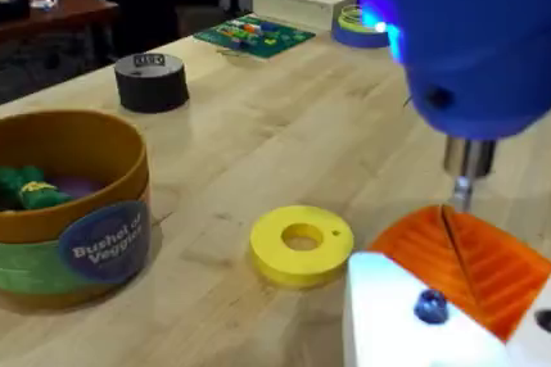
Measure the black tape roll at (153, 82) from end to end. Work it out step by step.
True size ≈ 8.1 cm
Endpoints: (117, 87), (185, 78)
Size in pixels = sqrt((185 - 117)^2 + (87 - 78)^2) = 69 px
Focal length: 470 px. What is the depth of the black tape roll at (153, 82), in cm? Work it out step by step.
Depth = focal length * true size / size in pixels = 470 * 8.1 / 69 = 55.2 cm
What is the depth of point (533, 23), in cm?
7.8
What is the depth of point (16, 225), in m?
0.28
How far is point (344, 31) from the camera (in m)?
0.85
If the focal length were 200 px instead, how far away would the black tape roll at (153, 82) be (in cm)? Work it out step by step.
Depth = focal length * true size / size in pixels = 200 * 8.1 / 69 = 23.5 cm
